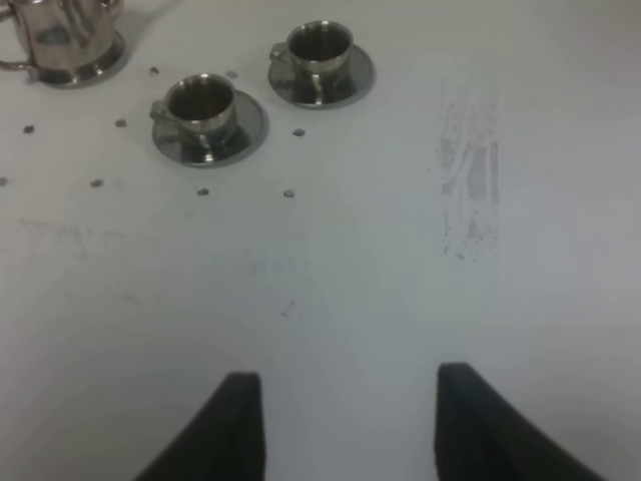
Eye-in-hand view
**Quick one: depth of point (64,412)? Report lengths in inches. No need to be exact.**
approx. 15 in

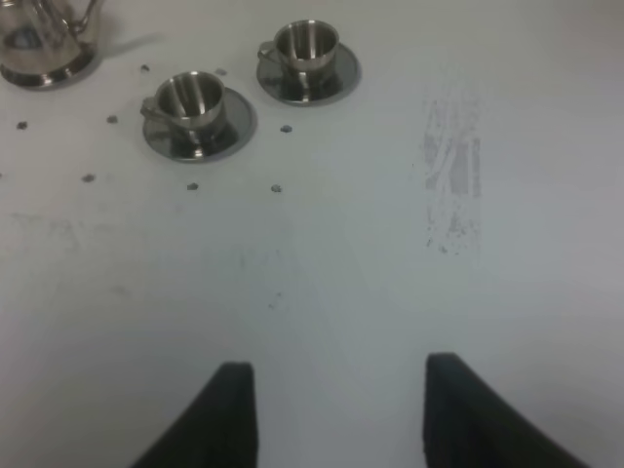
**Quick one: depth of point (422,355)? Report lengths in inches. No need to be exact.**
approx. 15 in

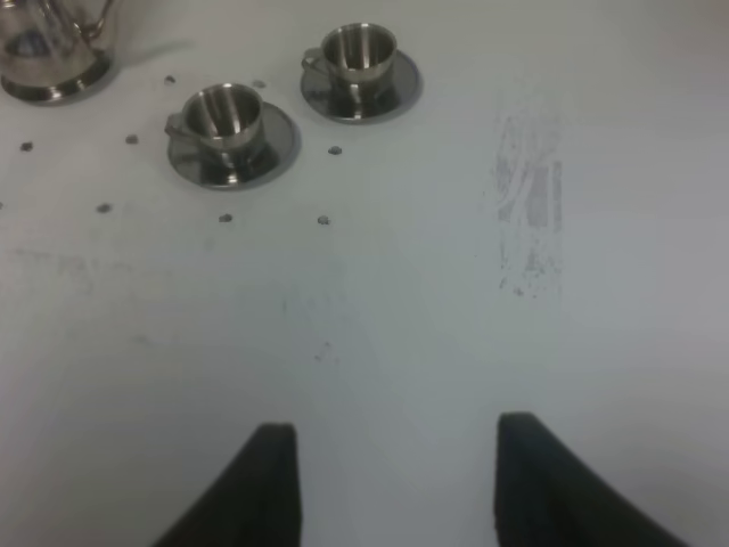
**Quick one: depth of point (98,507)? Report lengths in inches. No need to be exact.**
approx. 15 in

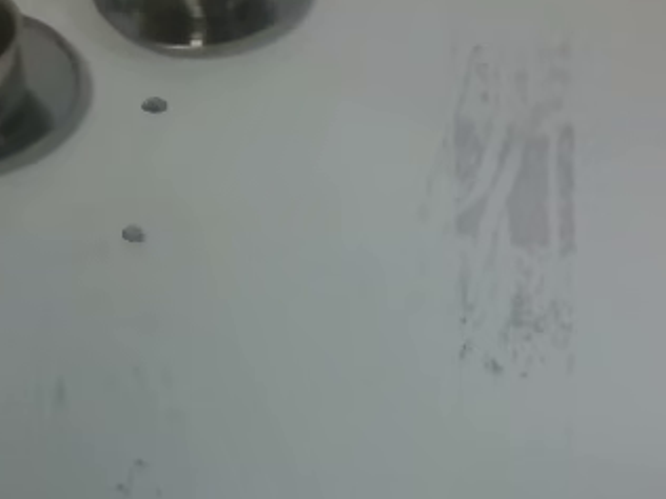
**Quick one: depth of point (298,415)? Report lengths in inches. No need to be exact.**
approx. 17 in

